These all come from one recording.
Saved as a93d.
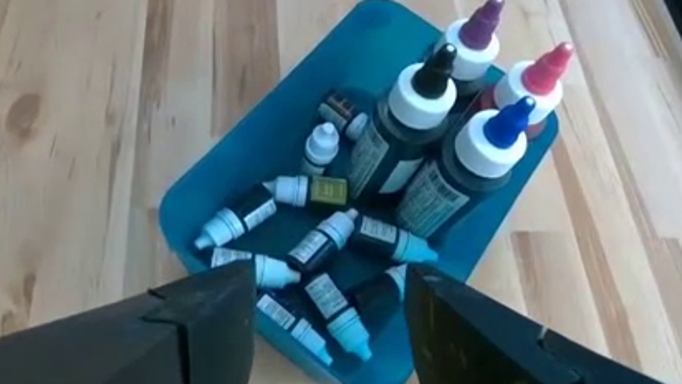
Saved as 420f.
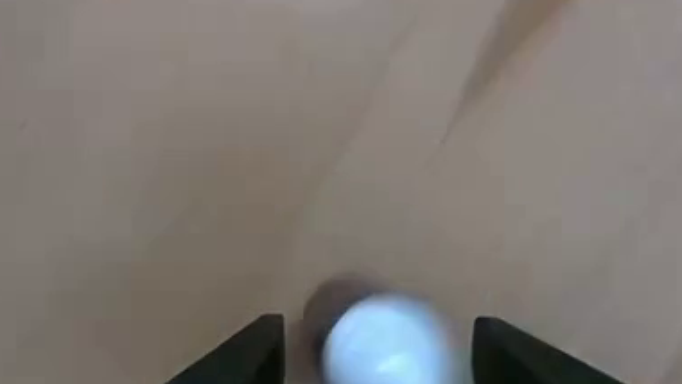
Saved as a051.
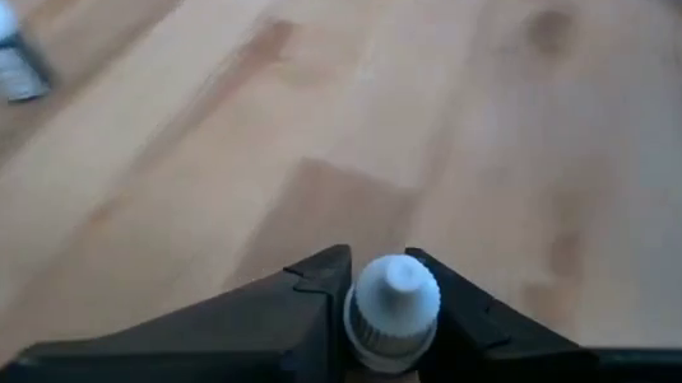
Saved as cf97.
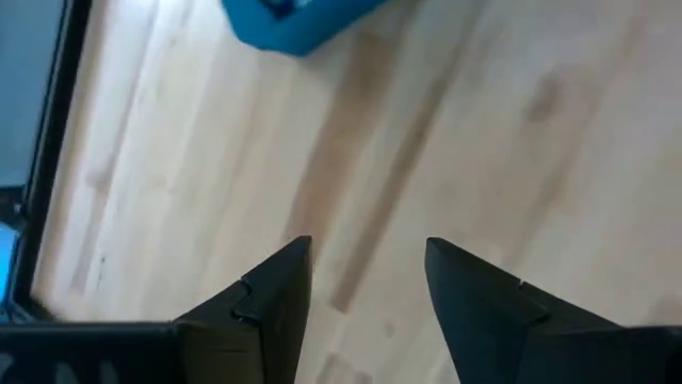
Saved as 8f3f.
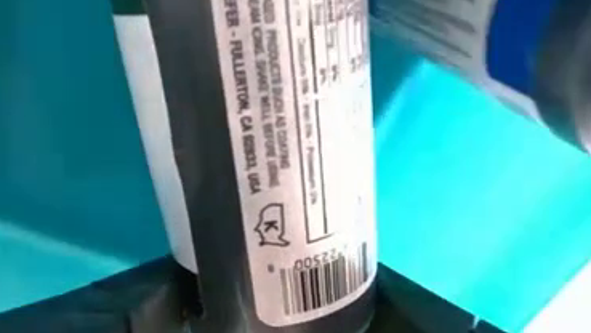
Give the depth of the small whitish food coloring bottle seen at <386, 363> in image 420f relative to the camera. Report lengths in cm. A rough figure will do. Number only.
10

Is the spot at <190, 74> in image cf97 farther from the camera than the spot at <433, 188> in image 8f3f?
yes

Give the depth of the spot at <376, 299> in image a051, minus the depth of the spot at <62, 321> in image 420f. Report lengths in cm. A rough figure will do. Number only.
-4

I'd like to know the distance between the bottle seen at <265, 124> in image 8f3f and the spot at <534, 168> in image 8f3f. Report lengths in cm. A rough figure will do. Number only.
13

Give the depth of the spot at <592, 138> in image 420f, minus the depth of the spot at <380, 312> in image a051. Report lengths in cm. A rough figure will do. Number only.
6

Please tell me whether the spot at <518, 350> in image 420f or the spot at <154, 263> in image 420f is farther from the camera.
spot at <154, 263> in image 420f

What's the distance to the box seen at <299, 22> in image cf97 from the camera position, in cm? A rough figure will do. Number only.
24

